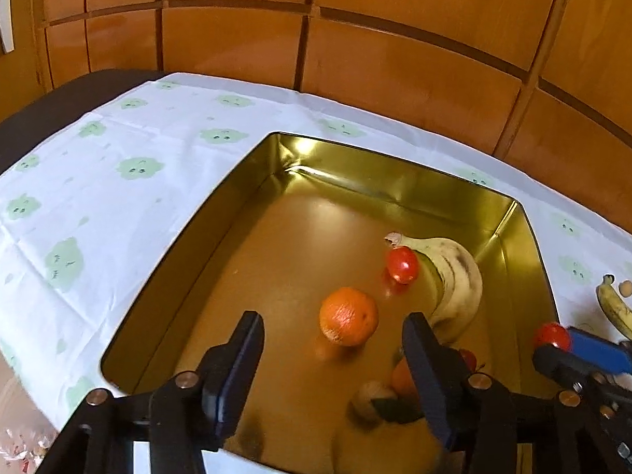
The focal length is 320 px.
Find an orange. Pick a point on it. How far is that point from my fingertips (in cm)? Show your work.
Where the fingertips would meet: at (331, 316), depth ≈ 13.1 cm
Orange: at (349, 316), depth ≈ 19.3 cm
Ahead = object depth - fingertip depth = 19.3 - 13.1 = 6.2 cm
Right of the fingertips ≈ 1.1 cm
Down from the fingertips ≈ 1.7 cm
Distance = sqrt(ahead^2 + right^2 + down^2) = sqrt(6.2^2 + 1.1^2 + 1.7^2) = 6.5 cm
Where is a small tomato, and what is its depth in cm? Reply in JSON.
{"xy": [402, 264], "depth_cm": 24.4}
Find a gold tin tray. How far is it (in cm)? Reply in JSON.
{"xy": [169, 288], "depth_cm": 19.1}
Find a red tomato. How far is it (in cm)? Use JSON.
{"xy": [551, 335], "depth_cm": 14.7}
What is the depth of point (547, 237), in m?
0.36
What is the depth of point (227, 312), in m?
0.22
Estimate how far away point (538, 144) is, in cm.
44.4
